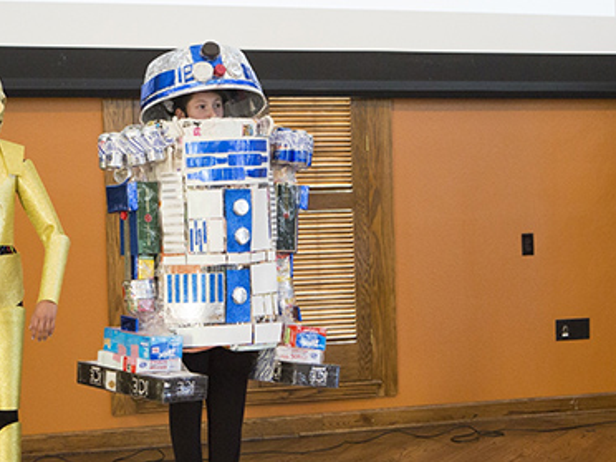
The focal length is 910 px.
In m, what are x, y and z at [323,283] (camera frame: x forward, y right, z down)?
(4.18, 0.07, 0.24)

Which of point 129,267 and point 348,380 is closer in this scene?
point 129,267

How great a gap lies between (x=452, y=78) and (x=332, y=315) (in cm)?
124

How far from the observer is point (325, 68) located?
413 centimetres

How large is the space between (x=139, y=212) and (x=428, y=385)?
2.18m

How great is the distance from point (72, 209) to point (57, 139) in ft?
0.99

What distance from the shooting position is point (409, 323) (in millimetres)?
4312

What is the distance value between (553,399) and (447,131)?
140cm

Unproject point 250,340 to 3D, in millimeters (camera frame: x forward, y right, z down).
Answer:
(2588, -164, 314)

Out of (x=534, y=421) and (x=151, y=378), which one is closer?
(x=151, y=378)

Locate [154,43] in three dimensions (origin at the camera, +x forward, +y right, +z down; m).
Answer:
(3.89, -0.66, -0.81)

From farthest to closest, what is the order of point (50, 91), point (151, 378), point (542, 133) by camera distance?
point (542, 133)
point (50, 91)
point (151, 378)

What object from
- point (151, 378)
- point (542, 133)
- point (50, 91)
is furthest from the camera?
point (542, 133)

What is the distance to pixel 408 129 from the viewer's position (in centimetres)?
432

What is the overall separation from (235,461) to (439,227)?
1950 mm

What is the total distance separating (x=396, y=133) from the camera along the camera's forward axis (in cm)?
431

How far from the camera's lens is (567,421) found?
170 inches

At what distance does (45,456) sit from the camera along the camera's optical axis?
3724 mm

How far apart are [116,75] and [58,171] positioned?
0.48 metres

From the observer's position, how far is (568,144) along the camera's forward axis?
15.0 ft

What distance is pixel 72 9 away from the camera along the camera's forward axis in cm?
379

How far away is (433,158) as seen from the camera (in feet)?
14.3

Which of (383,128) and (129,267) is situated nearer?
(129,267)
